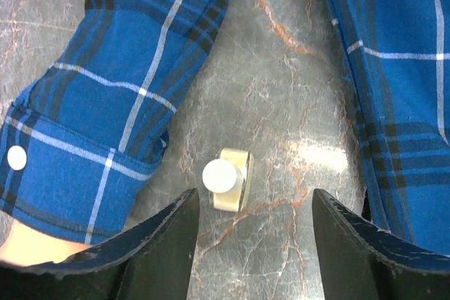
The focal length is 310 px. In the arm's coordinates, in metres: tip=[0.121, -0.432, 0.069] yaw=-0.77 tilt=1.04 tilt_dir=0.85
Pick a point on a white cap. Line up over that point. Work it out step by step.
White cap: pixel (228, 181)
Going straight down, the gripper lands at: (263, 199)
Error right in the picture ≈ -0.012 m
Error up in the picture ≈ 0.007 m
Picture right, in the arm's axes = (cos(yaw), sin(yaw)) = (cos(-0.77), sin(-0.77)) = (0.718, -0.696)
Picture up, in the arm's axes = (-sin(yaw), cos(yaw)) = (0.696, 0.718)
Move = error right × picture right + error up × picture up = -0.012 × (0.718, -0.696) + 0.007 × (0.696, 0.718) = (-0.004, 0.013) m
Goal = tip + move = (0.121, -0.432) + (-0.004, 0.013) = (0.117, -0.419) m
Length of the move = √((-0.004)² + 0.013²) = 0.014 m
Lined up to begin with (within 0.02 m)? 0.014 < 0.02, so yes
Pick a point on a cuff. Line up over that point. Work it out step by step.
Cuff: pixel (87, 150)
Going straight down, the gripper lands at: (263, 199)
Error right in the picture ≈ -0.087 m
Error up in the picture ≈ 0.024 m
Picture right, in the arm's axes = (cos(yaw), sin(yaw)) = (cos(-0.77), sin(-0.77)) = (0.718, -0.696)
Picture up, in the arm's axes = (-sin(yaw), cos(yaw)) = (0.696, 0.718)
Move = error right × picture right + error up × picture up = -0.087 × (0.718, -0.696) + 0.024 × (0.696, 0.718) = (-0.046, 0.078) m
Goal = tip + move = (0.121, -0.432) + (-0.046, 0.078) = (0.075, -0.354) m
Length of the move = √((-0.046)² + 0.078²) = 0.091 m
Lined up to begin with (within 0.02 m)? 0.091 ≥ 0.02, so no
